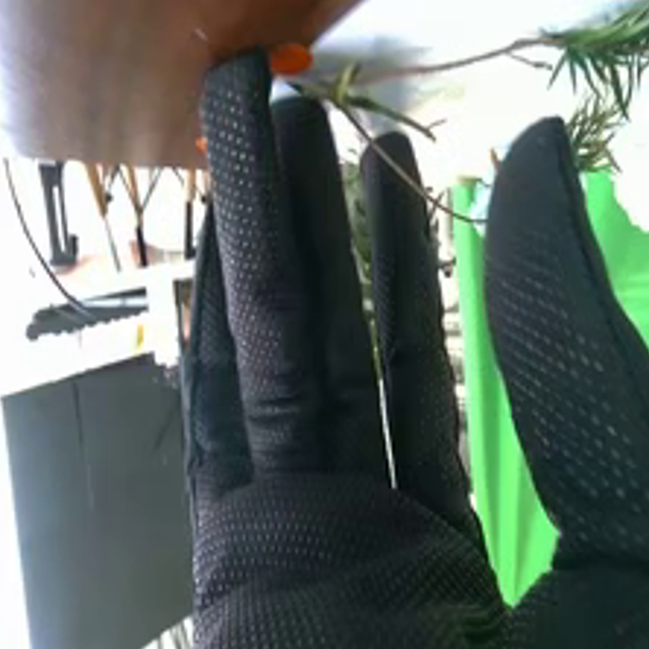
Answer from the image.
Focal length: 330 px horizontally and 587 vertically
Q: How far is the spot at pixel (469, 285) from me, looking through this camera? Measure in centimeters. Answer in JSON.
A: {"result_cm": 157.9}
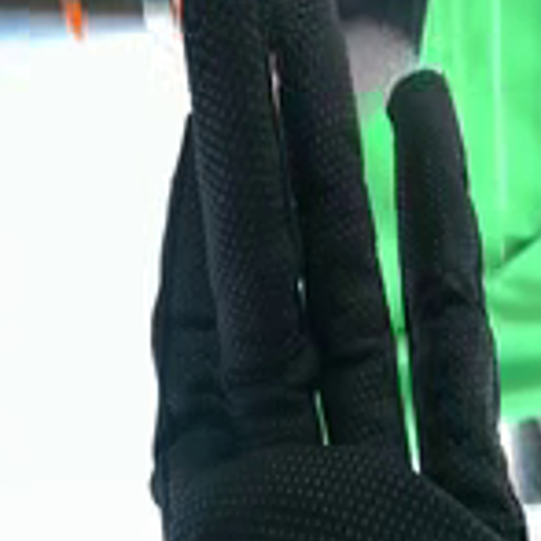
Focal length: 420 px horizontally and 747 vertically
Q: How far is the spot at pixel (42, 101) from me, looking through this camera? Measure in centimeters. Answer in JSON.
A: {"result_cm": 21.9}
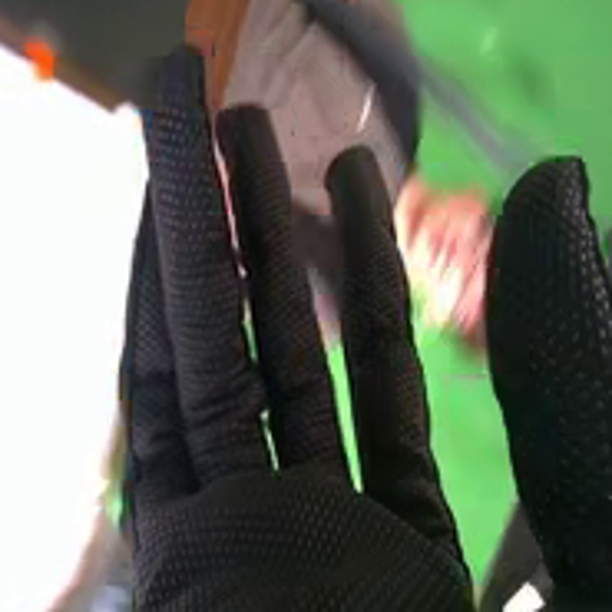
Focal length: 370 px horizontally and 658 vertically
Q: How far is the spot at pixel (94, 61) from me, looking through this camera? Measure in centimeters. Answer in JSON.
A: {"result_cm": 21.1}
